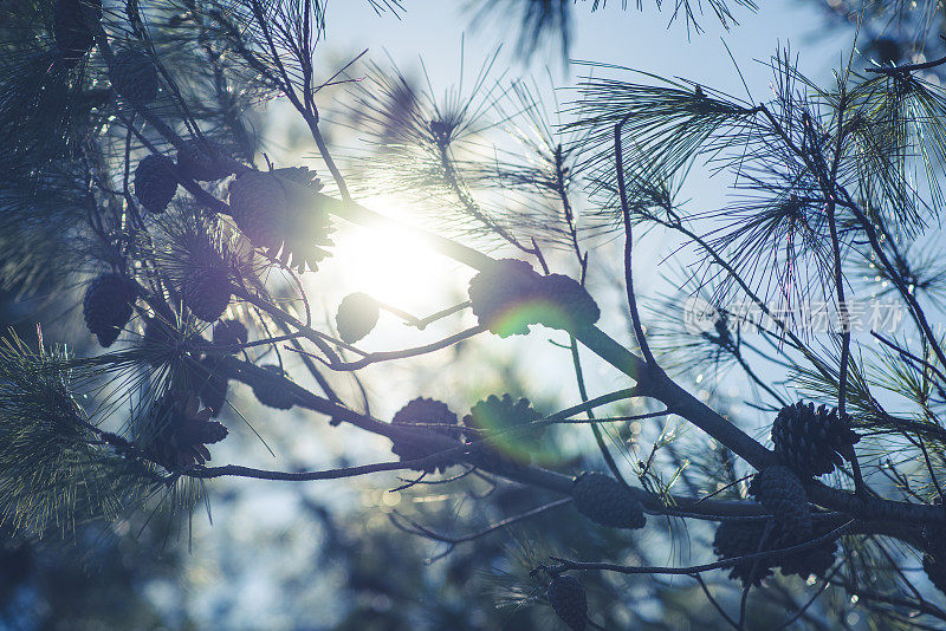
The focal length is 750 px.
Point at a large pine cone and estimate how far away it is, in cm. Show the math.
Location: (282, 215)
Edges: (239, 175), (326, 255)
Span in pixels = √((326 − 239)² + (255 − 175)²) = 118 px
True span ≈ 8.0 cm
Distance = focal length × true span / span in pixels = 750 × 8.0 / 118 = 50.8 cm
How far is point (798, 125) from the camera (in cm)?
52.0
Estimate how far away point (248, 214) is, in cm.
49.6
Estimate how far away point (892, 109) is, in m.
0.572
